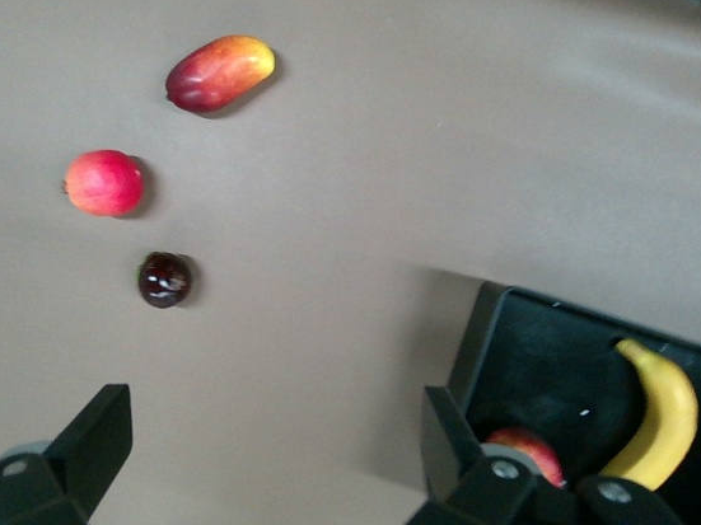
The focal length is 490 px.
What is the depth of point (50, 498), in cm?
8.9
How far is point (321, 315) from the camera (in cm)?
56.8
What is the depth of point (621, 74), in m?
0.53
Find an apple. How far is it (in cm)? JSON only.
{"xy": [515, 436], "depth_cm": 51.1}
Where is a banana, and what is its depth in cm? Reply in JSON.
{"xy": [660, 443], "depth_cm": 49.4}
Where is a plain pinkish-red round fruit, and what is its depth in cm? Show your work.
Position in the image: (103, 178)
Opposite edges: (64, 183), (141, 183)
Span in the image = 141 - 64 = 77 px
Real span ≈ 8.0 cm
Distance from the camera = focal length * real span / span in the image = 490 * 8.0 / 77 = 50.9 cm
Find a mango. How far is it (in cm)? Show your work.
Position in the image: (228, 66)
Opposite edges: (173, 102), (263, 42)
Span in the image = sqrt((263 - 173)^2 + (102 - 42)^2) = 108 px
Real span ≈ 11.6 cm
Distance from the camera = focal length * real span / span in the image = 490 * 11.6 / 108 = 52.6 cm
